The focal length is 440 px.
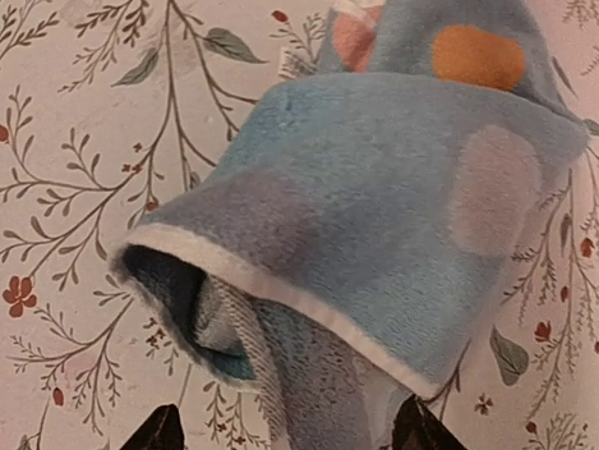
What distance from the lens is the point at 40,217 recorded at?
0.170 m

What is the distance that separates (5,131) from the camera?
17.1cm

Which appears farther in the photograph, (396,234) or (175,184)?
(175,184)

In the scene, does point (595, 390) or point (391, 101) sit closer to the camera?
point (391, 101)

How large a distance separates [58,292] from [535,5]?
12.26 inches

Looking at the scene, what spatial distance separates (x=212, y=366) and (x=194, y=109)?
0.110 meters

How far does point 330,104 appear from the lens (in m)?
0.131

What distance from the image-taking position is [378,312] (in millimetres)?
134

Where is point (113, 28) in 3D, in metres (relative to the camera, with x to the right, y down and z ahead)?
(-0.091, -0.095, 0.184)

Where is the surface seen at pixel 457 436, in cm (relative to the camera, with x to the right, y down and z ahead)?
(7.8, 10.4, 18.7)

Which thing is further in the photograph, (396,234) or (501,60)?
(501,60)

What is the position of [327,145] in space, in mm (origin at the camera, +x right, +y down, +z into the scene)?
(8, -22, 120)

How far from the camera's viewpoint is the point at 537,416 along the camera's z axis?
0.195m

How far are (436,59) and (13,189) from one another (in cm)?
20.0

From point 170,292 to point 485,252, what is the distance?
0.342 ft

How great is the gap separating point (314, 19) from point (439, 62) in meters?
0.067

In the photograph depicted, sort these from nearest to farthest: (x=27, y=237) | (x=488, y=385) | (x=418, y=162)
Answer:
1. (x=418, y=162)
2. (x=27, y=237)
3. (x=488, y=385)

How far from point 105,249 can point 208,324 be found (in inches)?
2.55

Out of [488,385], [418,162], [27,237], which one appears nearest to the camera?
[418,162]

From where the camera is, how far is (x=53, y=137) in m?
0.175

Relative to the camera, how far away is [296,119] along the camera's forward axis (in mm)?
134

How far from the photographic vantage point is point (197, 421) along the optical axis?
172mm

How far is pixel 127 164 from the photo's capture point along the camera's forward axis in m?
0.179
